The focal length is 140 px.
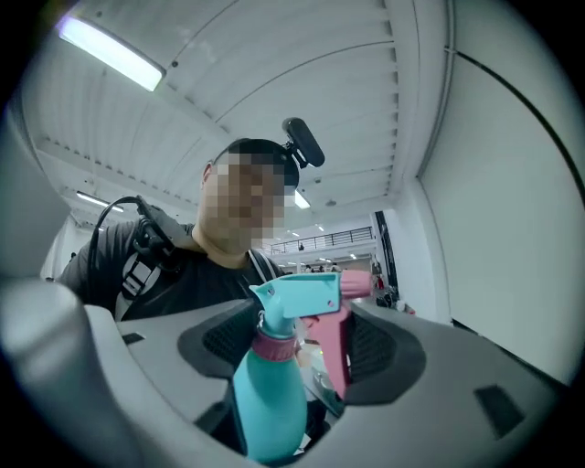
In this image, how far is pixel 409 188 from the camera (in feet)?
5.570

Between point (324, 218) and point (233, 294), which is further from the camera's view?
point (324, 218)

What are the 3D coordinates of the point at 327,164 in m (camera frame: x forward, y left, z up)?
(1.933, -0.481, 1.078)

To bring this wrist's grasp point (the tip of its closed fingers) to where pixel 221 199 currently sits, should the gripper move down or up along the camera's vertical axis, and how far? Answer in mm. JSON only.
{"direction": "up", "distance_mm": 120}

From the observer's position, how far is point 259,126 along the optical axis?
4.165ft

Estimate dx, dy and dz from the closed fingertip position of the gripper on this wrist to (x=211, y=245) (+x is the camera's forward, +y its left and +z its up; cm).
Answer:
(16.9, 17.8, 3.0)

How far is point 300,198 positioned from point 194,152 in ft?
5.394

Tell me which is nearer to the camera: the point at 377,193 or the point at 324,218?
the point at 377,193

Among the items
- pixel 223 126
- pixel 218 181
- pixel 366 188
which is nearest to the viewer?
pixel 218 181

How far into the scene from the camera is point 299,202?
2315mm

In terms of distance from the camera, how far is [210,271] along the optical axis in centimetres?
25.9

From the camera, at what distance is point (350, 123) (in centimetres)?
127.9

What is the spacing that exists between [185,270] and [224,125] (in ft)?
5.457

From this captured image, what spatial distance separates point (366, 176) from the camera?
218.5cm

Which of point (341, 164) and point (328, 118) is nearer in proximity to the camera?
point (328, 118)

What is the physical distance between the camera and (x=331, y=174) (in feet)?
7.055

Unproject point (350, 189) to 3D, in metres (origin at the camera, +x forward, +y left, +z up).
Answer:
(2.565, -1.083, 0.901)

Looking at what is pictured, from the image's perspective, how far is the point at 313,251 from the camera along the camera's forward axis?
5148 mm

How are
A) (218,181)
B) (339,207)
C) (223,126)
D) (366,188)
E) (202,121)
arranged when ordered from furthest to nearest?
1. (339,207)
2. (366,188)
3. (223,126)
4. (202,121)
5. (218,181)

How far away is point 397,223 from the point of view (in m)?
2.696

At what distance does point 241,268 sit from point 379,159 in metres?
2.372

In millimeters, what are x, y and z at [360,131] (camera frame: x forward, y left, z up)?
(1355, -785, 1263)

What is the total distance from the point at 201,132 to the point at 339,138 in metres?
1.569

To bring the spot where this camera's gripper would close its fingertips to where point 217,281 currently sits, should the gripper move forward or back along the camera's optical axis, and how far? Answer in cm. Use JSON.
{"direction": "forward", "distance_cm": 15.1}

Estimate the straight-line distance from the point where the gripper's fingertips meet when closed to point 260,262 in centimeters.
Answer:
30.6

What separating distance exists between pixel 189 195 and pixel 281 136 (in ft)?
6.224

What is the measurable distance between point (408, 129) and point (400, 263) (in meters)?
2.955
